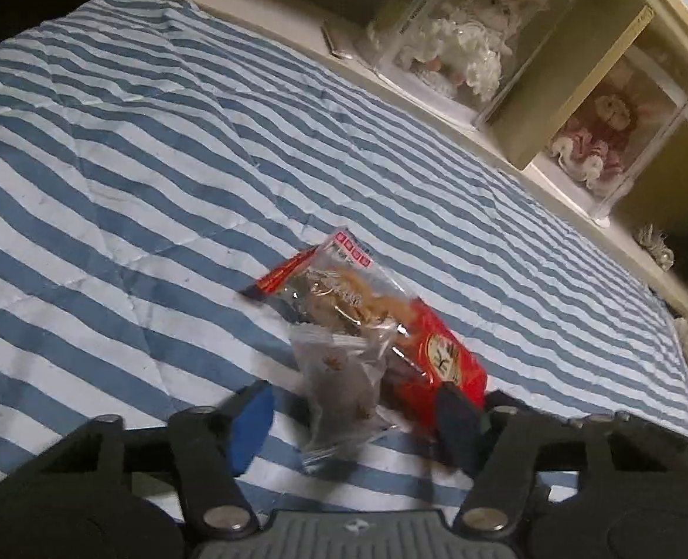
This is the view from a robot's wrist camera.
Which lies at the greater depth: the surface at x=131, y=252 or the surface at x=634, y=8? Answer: The surface at x=634, y=8.
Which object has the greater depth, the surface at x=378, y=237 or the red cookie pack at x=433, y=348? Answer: The surface at x=378, y=237.
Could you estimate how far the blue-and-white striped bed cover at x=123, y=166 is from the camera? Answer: 7in.
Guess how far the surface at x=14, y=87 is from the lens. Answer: 7in.
